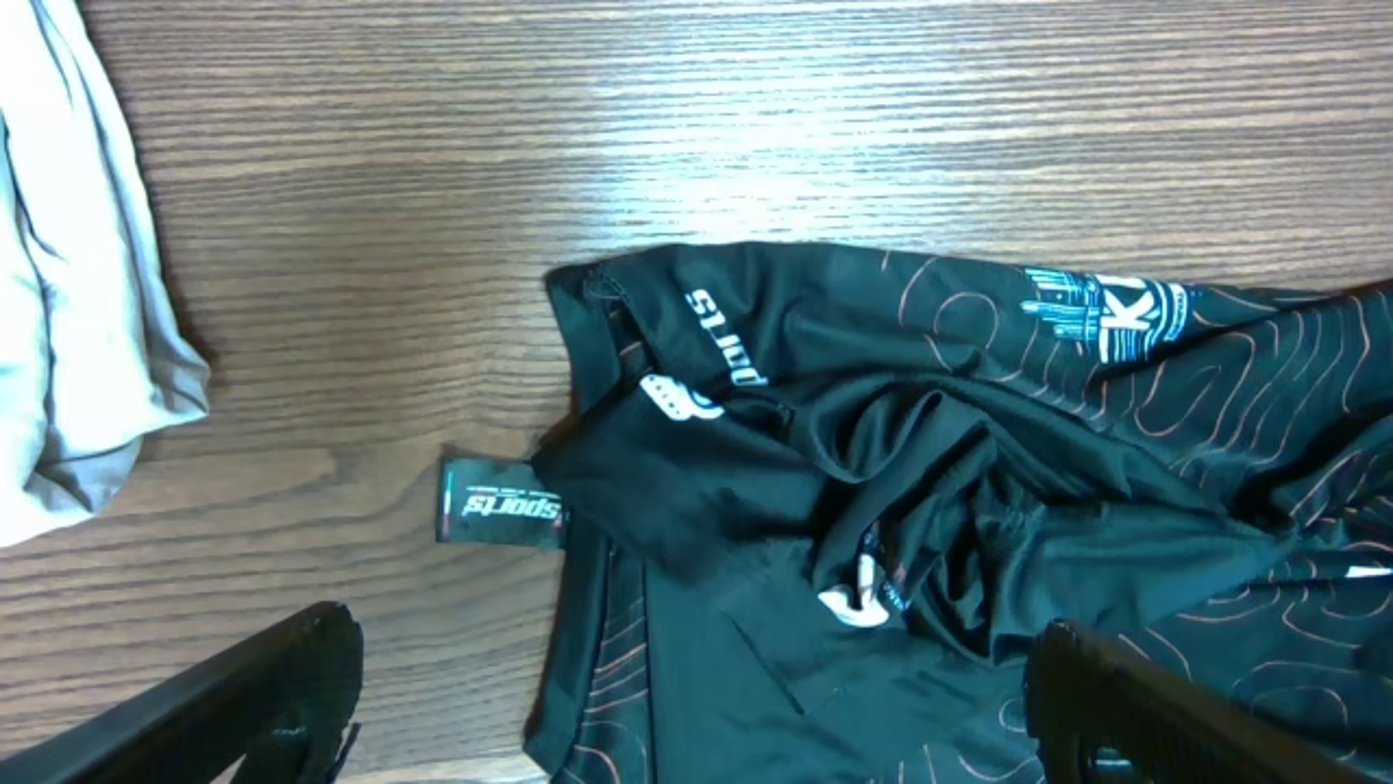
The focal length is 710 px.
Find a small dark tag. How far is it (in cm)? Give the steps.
Pixel: (501, 510)
Edge pixels: (440, 498), (561, 506)
Size in the image = √((561 − 440)² + (506 − 498)²) = 121 px
True size ≈ 4.1 cm
Depth = focal length × true size / size in the image = 710 × 4.1 / 121 = 24.1 cm
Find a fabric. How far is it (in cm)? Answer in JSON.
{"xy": [103, 373], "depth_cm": 19.0}
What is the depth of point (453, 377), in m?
0.237
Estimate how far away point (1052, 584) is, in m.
0.266
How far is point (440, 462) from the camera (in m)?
0.241
